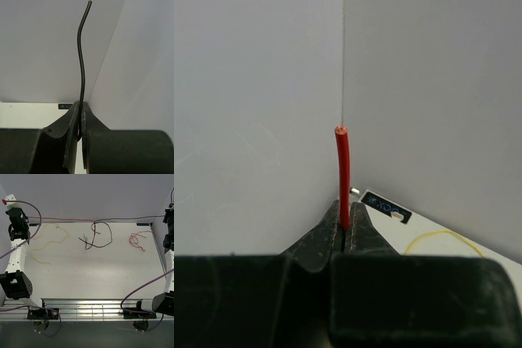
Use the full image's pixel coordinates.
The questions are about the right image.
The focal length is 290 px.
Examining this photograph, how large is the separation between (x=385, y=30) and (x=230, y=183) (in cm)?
28.2

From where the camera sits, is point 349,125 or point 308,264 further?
point 349,125

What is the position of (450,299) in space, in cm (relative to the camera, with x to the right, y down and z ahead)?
(1.2, 1.4, 3.1)

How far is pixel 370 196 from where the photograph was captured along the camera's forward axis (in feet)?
2.07

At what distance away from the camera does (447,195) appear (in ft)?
1.73

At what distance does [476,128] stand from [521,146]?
65 millimetres

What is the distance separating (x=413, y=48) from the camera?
380mm

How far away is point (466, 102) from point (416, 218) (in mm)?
285

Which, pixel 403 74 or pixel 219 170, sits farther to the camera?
pixel 403 74

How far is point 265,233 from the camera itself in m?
0.44

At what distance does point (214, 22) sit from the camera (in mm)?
235

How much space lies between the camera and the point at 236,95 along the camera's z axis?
0.28 metres

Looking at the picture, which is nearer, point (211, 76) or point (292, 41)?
point (211, 76)

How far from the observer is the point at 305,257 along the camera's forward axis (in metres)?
0.08

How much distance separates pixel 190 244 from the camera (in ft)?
1.02

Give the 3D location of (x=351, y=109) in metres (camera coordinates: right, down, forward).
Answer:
(0.008, -0.113, 0.504)

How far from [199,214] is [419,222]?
1.387 ft
